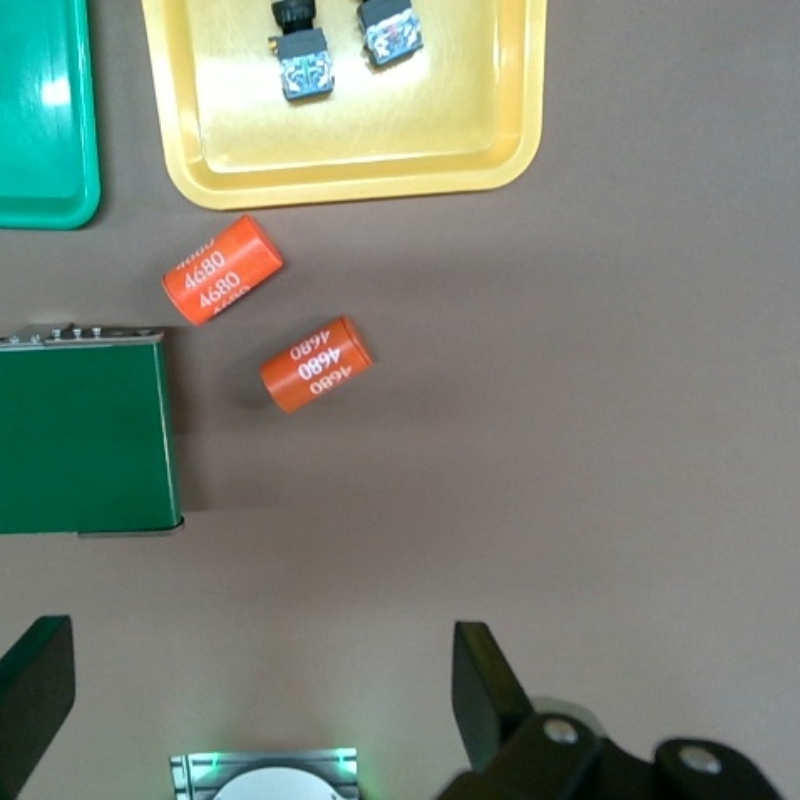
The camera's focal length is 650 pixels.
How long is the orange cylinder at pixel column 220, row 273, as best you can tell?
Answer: Probably 8.5 cm.
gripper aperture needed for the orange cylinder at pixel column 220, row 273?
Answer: I'd put it at 4.5 cm.
